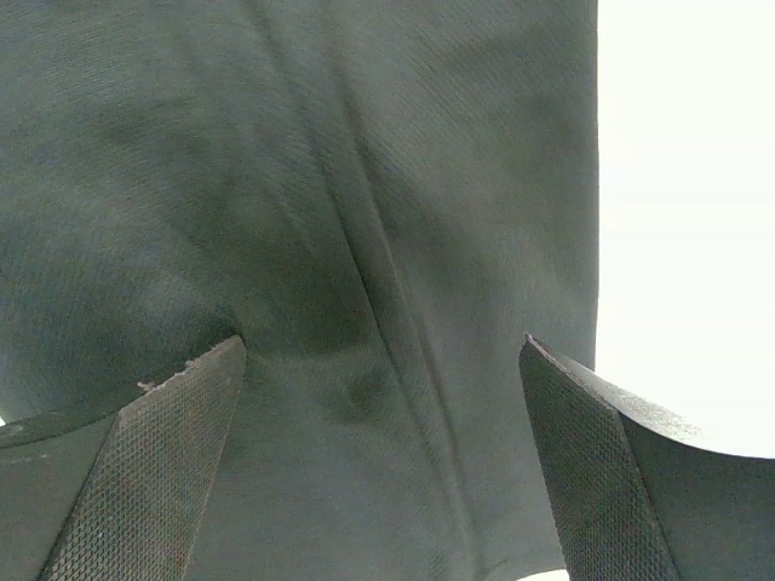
The sideways correction needed to align the end effector with the shirt @ (x=365, y=182) is 4 millimetres left.
The distance between the camera and the shirt @ (x=365, y=182) comes out to 138 millimetres.
